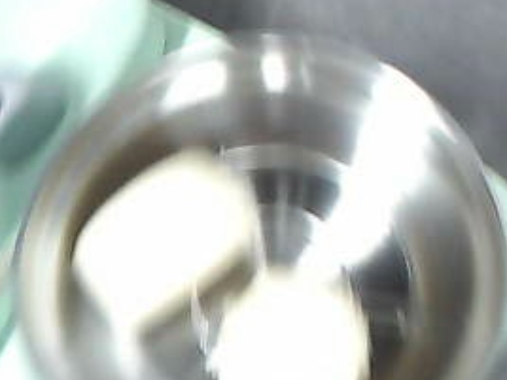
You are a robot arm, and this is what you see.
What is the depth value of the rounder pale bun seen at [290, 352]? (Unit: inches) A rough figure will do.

~11 inches

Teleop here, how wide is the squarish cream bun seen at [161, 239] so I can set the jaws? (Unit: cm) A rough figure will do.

~4 centimeters

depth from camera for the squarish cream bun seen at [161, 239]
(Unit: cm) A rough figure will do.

~28 centimeters

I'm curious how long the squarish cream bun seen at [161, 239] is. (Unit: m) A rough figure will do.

~0.06 meters

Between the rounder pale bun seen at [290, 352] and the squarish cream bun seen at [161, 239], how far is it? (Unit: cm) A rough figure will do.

~6 centimeters

